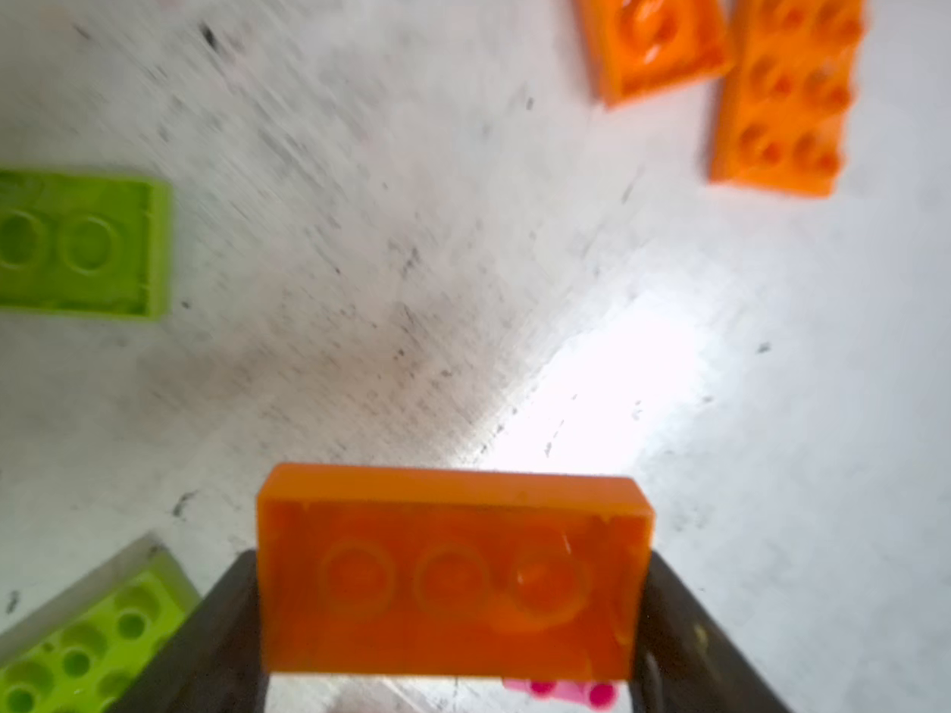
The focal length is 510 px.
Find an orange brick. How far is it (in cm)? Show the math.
Location: (550, 554)
Endpoints: (258, 566), (643, 579)
Apparent span = sqrt((643 - 258)**2 + (579 - 566)**2) = 385 px
Physical span ~ 5.6 cm
Distance = focal length * physical span / apparent span = 510 * 5.6 / 385 = 7.4 cm
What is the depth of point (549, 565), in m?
0.07
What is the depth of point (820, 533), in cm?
15.9
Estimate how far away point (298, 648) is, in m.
0.07
